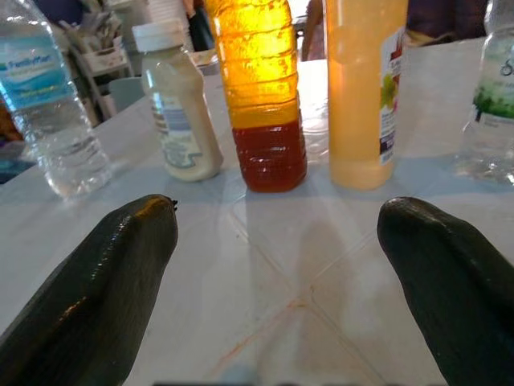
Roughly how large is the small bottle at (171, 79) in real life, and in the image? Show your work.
Real span ~ 13.5 cm
Opposite edges: (158, 22), (196, 180)
Span in the image = sqrt((196 - 158)**2 + (180 - 22)**2) = 163 px
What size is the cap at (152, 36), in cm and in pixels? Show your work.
Real span ~ 3.7 cm
Opposite edges: (136, 40), (182, 30)
Span in the image = sqrt((182 - 136)**2 + (40 - 30)**2) = 47 px
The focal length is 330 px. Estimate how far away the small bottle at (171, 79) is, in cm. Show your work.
Distance from the camera = focal length * real span / span in the image = 330 * 13.5 / 163 = 27.3 cm
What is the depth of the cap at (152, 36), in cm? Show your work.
Distance from the camera = focal length * real span / span in the image = 330 * 3.7 / 47 = 26.0 cm
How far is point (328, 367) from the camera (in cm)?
15.0
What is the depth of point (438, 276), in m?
0.07
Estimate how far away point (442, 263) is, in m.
0.07
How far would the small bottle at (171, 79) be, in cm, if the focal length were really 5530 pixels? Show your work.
Distance from the camera = focal length * real span / span in the image = 5530 * 13.5 / 163 = 458.0 cm
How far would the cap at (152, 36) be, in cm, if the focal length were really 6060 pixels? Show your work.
Distance from the camera = focal length * real span / span in the image = 6060 * 3.7 / 47 = 477.1 cm
